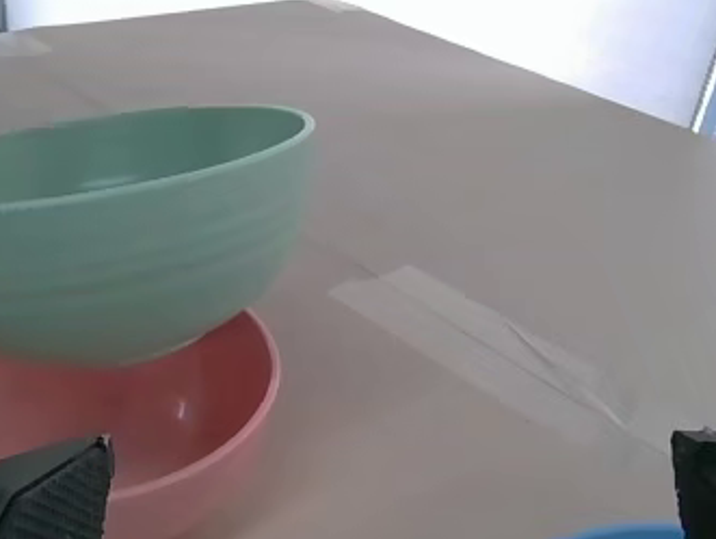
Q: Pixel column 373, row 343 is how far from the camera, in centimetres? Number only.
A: 39.6
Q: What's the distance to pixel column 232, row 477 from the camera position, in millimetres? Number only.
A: 249
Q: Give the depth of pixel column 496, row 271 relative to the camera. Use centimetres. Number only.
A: 47.1
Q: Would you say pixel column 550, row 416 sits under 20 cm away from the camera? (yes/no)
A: No
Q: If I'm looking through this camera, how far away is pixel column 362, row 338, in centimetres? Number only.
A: 39.7
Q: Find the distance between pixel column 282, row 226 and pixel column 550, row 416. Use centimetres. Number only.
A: 17.6
